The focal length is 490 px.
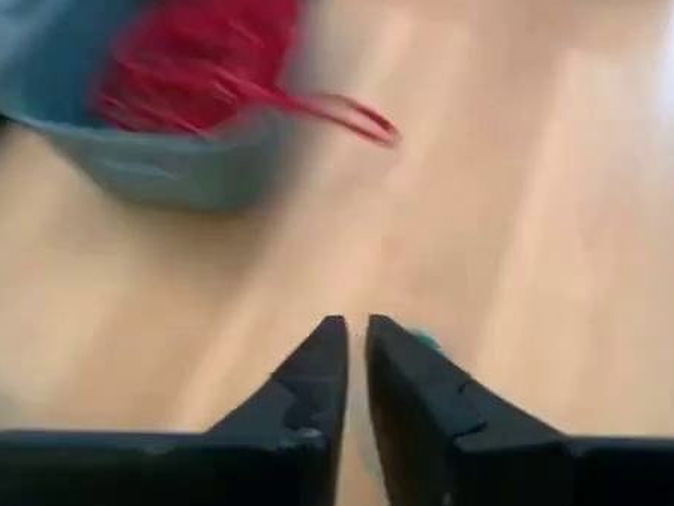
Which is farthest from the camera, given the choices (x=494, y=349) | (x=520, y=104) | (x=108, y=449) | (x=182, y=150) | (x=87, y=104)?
(x=520, y=104)

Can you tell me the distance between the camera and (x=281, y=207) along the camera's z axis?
21.6 centimetres

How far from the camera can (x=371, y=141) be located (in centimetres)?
23.4

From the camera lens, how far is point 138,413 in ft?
0.574

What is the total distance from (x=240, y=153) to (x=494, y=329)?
118mm

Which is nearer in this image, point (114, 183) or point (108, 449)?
point (108, 449)

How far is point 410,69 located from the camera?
0.840 feet

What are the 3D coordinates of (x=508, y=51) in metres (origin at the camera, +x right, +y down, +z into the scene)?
(0.091, -0.108, 0.263)

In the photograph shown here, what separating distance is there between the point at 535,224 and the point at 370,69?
0.116 meters

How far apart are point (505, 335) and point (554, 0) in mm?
207

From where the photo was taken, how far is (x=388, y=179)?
0.225 metres

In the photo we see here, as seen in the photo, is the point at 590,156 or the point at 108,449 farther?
the point at 590,156

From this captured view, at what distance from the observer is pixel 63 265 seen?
0.201 meters

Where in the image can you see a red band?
(346, 117)

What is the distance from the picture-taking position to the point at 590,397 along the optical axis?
183 millimetres

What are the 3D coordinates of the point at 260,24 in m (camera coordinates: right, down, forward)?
(-0.037, -0.108, 0.228)

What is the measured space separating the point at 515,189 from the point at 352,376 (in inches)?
4.46

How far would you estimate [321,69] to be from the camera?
0.255 metres
